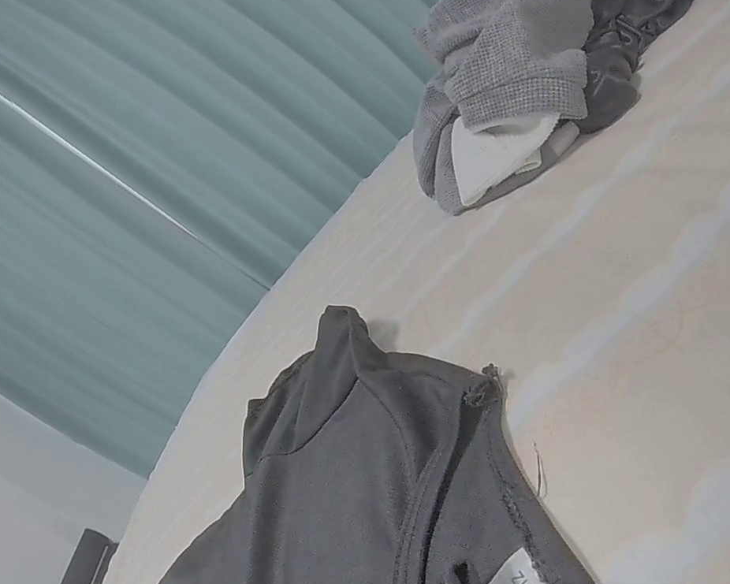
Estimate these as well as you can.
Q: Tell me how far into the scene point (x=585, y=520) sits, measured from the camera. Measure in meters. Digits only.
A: 0.092
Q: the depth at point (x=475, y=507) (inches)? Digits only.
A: 4.9
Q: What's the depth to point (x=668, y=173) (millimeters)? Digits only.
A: 162
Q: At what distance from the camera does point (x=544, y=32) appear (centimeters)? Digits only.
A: 25.3
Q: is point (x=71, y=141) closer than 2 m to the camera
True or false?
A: true
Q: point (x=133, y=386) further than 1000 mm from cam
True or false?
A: true
